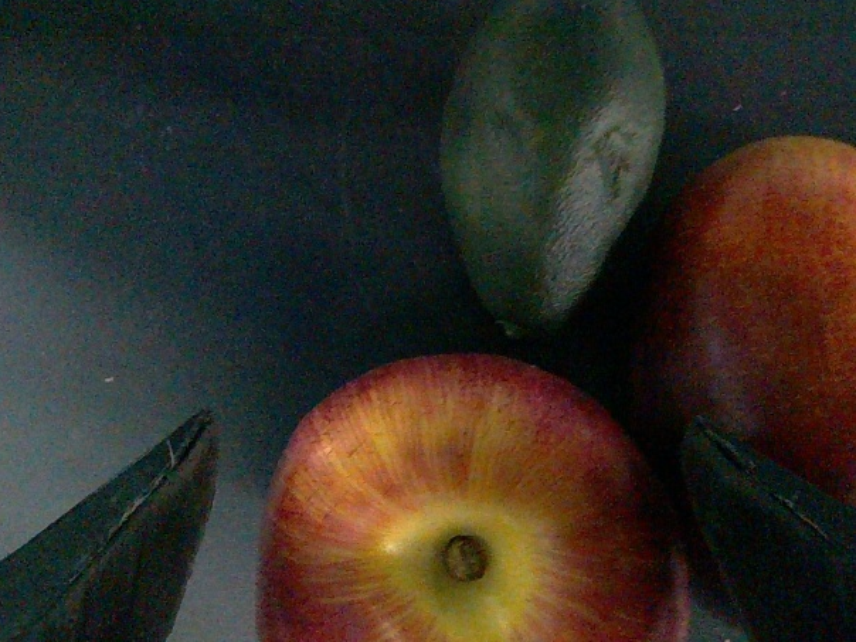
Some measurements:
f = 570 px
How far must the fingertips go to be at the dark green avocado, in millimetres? 67 mm
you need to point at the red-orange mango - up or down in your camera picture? Up
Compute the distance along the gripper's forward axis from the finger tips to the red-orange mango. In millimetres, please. 27 mm
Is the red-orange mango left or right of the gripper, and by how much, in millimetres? 67 mm to the right
